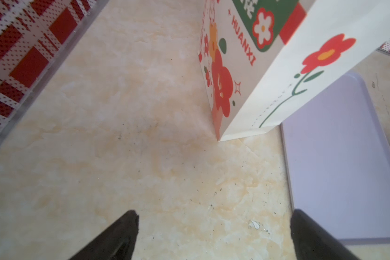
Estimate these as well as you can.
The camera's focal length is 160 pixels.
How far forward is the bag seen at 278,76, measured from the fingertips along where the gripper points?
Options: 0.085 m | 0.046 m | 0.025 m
0.085 m
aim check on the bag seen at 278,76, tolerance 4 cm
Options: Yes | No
No
